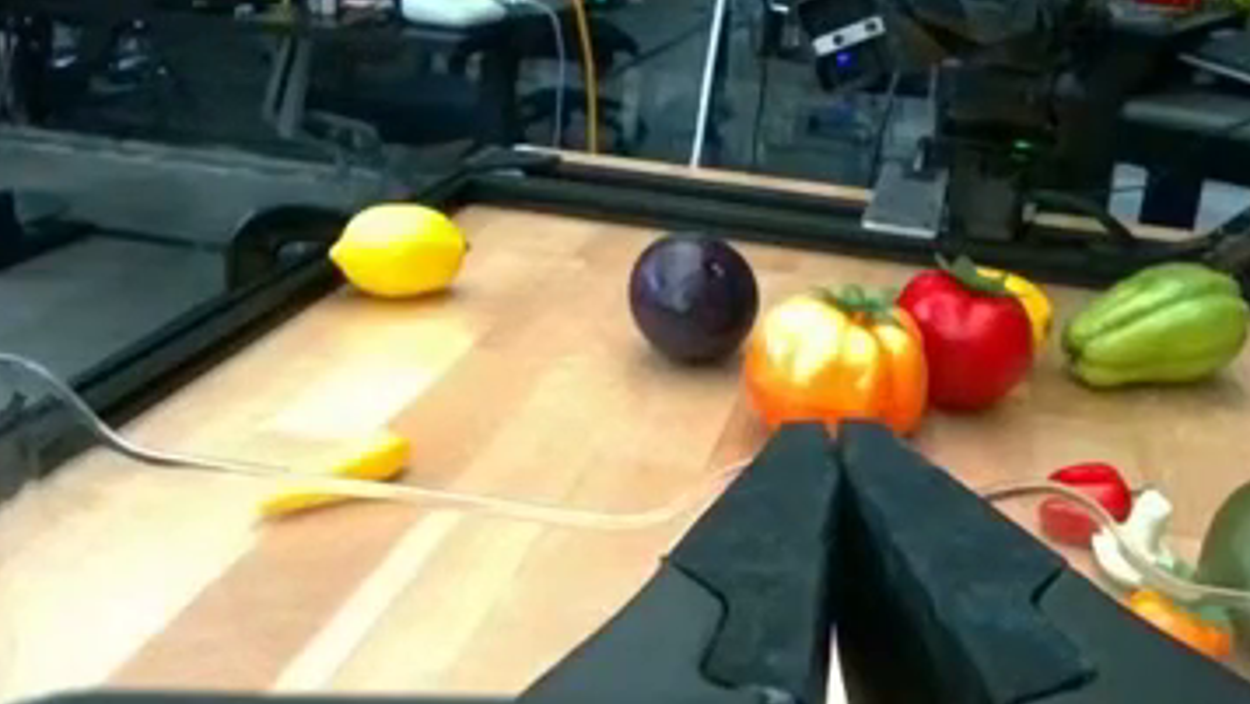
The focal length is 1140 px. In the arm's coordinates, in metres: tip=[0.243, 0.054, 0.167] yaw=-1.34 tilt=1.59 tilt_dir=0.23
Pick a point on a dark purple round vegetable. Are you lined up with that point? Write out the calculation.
Dark purple round vegetable: at (691, 274)
Where the gripper would land if it went straight down: below the picture
Gap right in the picture: about -0.024 m
Gap up in the picture: about 0.423 m
Picture right, in the arm's axes = (cos(yaw), sin(yaw)) = (cos(-1.34), sin(-1.34)) = (0.229, -0.973)
Picture up, in the arm's axes = (-sin(yaw), cos(yaw)) = (0.973, 0.229)
Move = gap right * picture right + gap up * picture up = -0.024 * (0.229, -0.973) + 0.423 * (0.973, 0.229) = (0.406, 0.120) m
New position = tip + move = (0.243, 0.054) + (0.406, 0.120) = (0.649, 0.174) m
Length of the move = sqrt(0.406^2 + 0.120^2) = 0.423 m
Lined up (within 0.02 m)? 0.423 >= 0.02, so no
